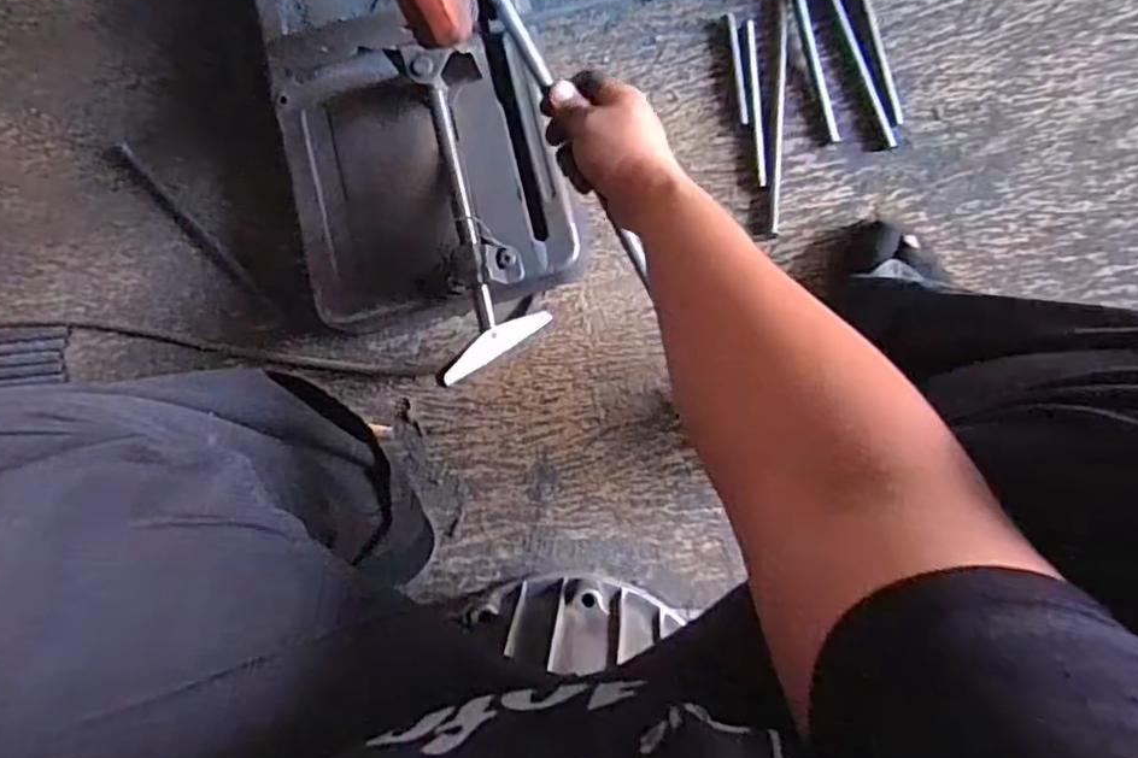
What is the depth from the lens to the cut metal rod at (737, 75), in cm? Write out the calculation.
Edge pixels: (729, 12), (746, 125)
Physical size across the view ≈ 11.2 cm
Size in the image = √((746 − 729)² + (125 − 12)²) = 114 px
Focal length ≈ 690 px
Distance = focal length × physical size / size in the image = 690 × 11.2 / 114 = 67.8 cm
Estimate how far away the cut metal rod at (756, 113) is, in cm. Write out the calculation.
Edge pixels: (749, 19), (761, 187)
Physical size across the view ≈ 16.4 cm
Size in the image = √((761 − 749)² + (187 − 19)²) = 168 px
Distance = focal length × physical size / size in the image = 690 × 16.4 / 168 = 67.4 cm
